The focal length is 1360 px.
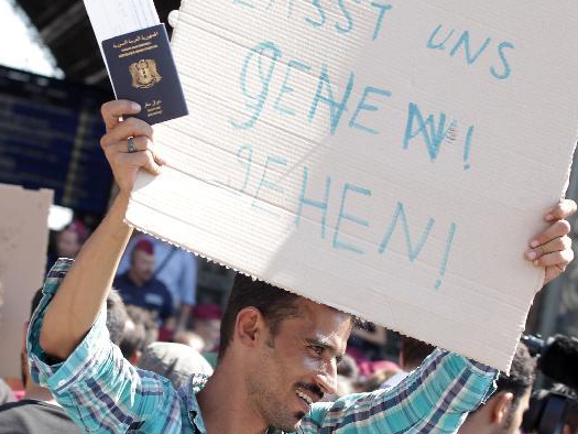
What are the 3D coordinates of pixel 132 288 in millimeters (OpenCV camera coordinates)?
(-1027, 467, 8874)

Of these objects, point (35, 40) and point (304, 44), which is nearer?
point (304, 44)

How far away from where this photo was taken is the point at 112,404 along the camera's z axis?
8.15ft

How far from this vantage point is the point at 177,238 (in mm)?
2358

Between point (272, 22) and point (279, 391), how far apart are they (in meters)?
0.71

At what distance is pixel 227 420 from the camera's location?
2.67 m

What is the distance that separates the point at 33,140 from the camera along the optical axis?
1292 centimetres

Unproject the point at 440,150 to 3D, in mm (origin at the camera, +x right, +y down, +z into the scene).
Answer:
(285, -125, 2563)

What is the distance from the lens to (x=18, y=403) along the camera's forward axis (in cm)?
359

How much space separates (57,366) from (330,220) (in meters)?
0.56

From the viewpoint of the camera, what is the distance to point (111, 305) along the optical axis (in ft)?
13.1

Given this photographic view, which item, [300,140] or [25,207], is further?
[25,207]

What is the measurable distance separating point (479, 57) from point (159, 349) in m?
1.84

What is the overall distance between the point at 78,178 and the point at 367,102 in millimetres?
10582

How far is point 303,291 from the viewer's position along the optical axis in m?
2.44

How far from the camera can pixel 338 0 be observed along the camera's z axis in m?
2.58

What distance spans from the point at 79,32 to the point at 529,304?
48.1 feet

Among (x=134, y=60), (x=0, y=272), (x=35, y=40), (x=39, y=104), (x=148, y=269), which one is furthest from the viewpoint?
(x=35, y=40)

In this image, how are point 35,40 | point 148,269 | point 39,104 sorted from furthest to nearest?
point 35,40, point 39,104, point 148,269

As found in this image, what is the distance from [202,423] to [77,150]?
10.6 metres

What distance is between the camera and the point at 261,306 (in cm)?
271

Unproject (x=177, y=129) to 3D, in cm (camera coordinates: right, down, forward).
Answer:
(-20, -16, 244)

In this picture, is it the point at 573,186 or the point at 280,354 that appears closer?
the point at 280,354
